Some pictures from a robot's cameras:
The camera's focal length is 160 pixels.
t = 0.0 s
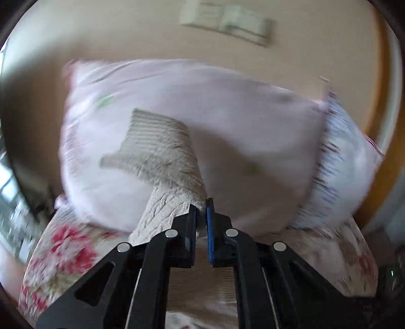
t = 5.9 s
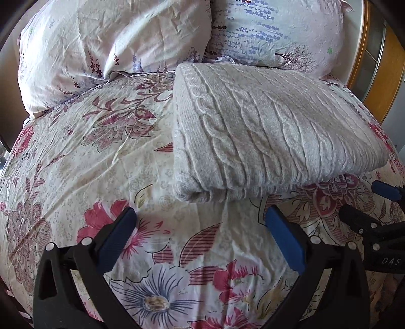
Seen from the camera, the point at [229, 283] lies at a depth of 8 centimeters.
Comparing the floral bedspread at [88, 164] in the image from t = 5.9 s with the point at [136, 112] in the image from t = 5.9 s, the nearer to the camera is the floral bedspread at [88, 164] in the image from t = 5.9 s.
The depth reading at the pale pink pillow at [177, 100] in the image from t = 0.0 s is 19 centimeters.
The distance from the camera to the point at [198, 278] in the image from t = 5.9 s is 8 centimeters.
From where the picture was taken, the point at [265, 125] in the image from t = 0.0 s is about 21 centimeters away.
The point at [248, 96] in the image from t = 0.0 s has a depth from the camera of 20 centimeters.
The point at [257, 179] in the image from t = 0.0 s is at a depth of 24 centimeters.
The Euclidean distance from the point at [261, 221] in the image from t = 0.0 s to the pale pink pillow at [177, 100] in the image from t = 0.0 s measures 26 centimeters.
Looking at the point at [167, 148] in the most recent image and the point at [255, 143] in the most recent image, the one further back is the point at [167, 148] in the most recent image.
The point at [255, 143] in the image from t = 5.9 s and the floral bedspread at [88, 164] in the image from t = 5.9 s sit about 15 centimeters from each other.
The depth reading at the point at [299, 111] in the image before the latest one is 22 centimeters.
